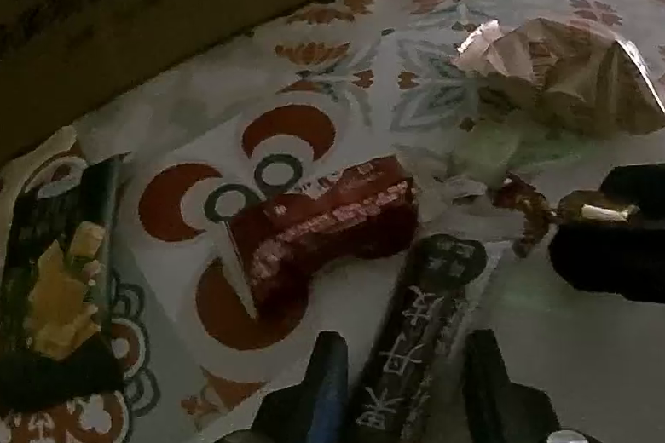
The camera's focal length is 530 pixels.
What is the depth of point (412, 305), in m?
0.124
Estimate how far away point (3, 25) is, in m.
0.145
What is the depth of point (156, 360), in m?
0.129
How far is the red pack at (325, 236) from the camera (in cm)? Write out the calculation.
Actual size: about 5.0 cm
Endpoints: (244, 270), (416, 198)
Size in pixels = sqrt((416 - 244)^2 + (270 - 198)^2) = 186 px
Depth = focal length * actual size / size in pixels = 530 * 5.0 / 186 = 14.2 cm
